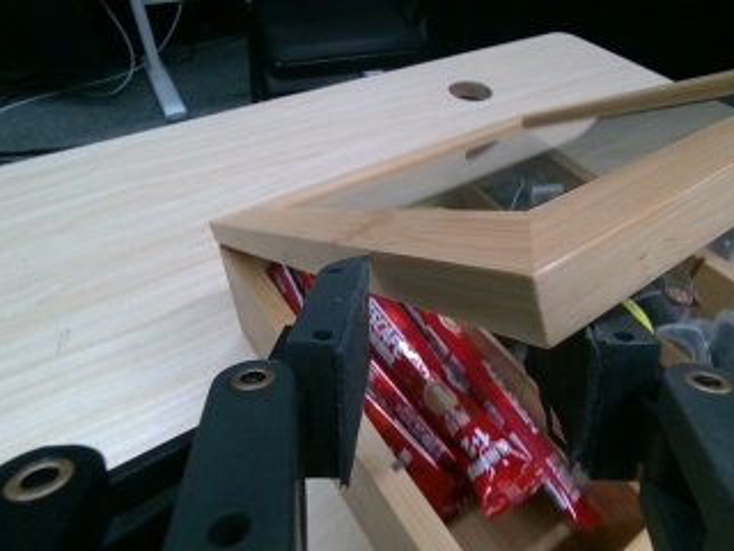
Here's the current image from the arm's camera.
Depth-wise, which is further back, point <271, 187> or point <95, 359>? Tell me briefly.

Point <271, 187>.

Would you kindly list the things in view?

A wooden box, its lid with a clear panel, red packets, a table with a round hole, a dark seat and black gripper fingers.

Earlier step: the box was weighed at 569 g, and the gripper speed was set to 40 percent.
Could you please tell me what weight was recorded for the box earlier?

569 g

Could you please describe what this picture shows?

A black gripper is at a wooden box with a tilted, clear-windowed lid, with shiny red packets inside, on a light wood-grain table.

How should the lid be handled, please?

Gently, by its wooden frame.

